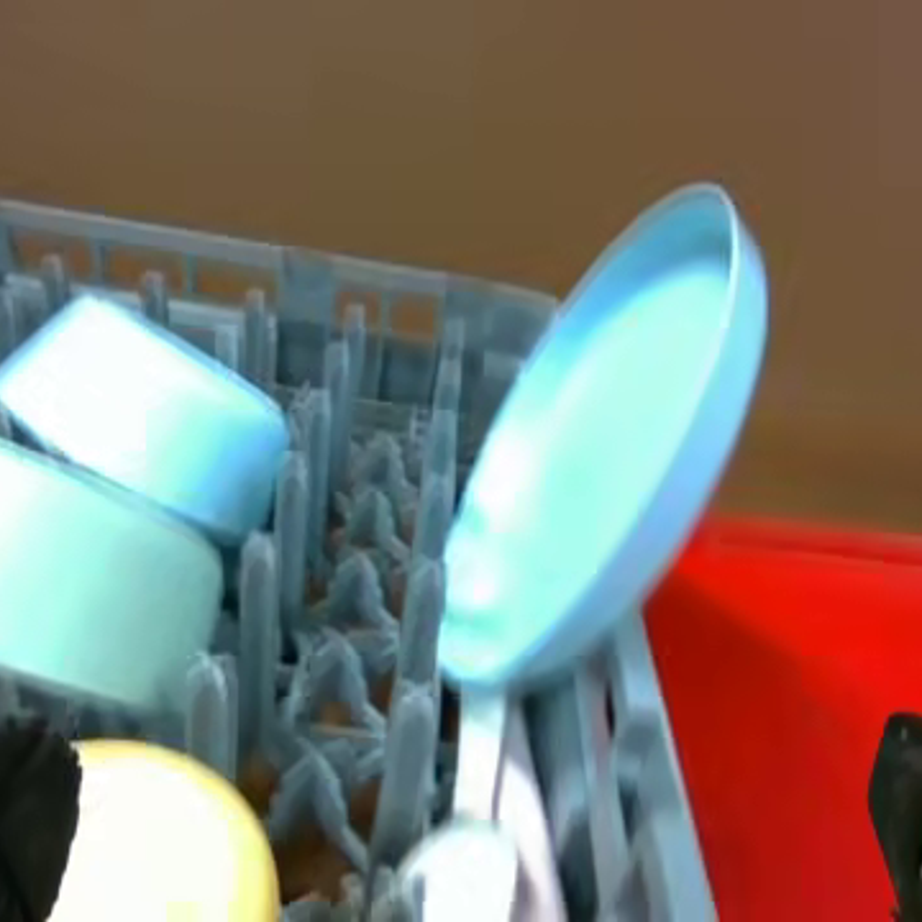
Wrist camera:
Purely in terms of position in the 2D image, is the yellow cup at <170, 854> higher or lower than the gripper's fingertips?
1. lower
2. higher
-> 1
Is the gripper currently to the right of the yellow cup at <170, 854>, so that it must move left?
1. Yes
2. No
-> 1
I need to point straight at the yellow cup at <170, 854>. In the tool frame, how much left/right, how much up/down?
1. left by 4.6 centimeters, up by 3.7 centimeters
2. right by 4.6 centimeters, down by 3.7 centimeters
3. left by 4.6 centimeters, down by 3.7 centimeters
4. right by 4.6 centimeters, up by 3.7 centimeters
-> 3
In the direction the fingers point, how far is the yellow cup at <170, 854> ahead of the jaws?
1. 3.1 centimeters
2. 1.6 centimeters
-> 2
